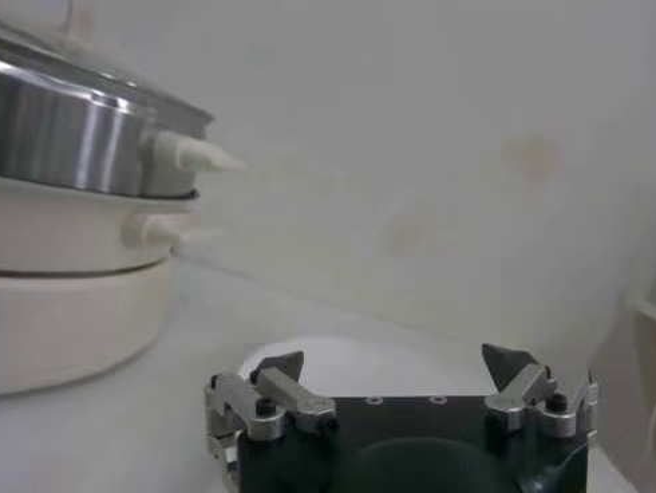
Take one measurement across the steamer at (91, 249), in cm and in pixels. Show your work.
Real size ≈ 22.2 cm
Edges: (91, 59), (91, 375)
Size in the image = 375 − 59 = 316 px
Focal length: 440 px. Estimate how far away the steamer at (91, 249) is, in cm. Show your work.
Depth = focal length × real size ÷ size in the image = 440 × 22.2 ÷ 316 = 30.9 cm
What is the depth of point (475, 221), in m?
0.721
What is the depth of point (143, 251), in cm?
33.5
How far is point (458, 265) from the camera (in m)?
0.731
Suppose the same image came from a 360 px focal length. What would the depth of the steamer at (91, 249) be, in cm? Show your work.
Depth = focal length × real size ÷ size in the image = 360 × 22.2 ÷ 316 = 25.3 cm
